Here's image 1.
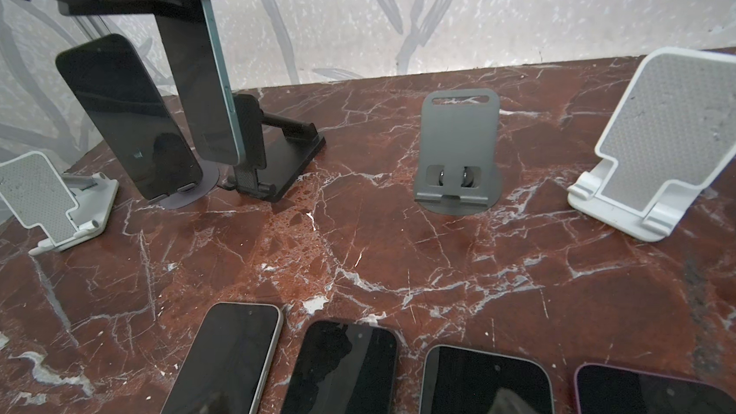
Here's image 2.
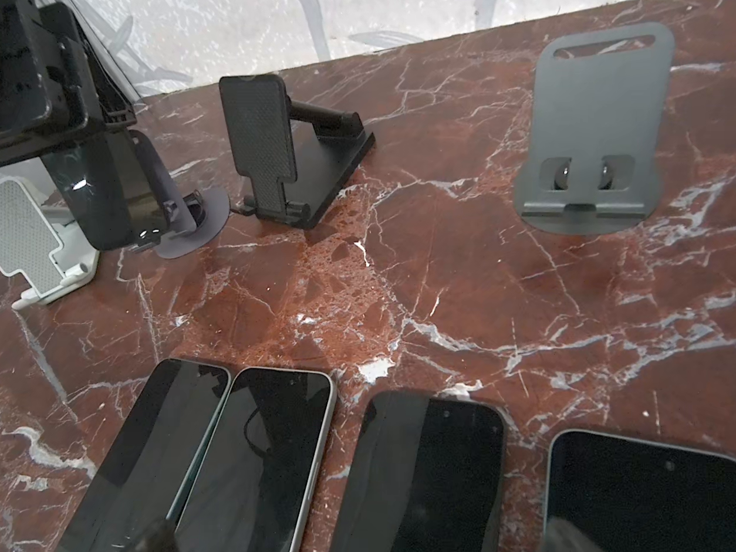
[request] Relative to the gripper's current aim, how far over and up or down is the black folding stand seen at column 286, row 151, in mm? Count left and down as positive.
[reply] +44, -55
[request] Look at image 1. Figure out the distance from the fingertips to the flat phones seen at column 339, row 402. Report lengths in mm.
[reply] 108
